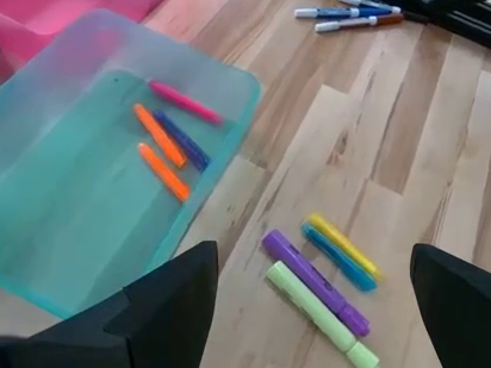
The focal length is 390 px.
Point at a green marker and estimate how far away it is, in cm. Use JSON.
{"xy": [365, 360], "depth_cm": 31.3}
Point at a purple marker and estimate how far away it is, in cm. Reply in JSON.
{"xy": [280, 248], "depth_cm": 34.6}
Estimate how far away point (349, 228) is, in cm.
38.3
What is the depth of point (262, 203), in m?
0.379
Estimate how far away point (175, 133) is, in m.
0.389
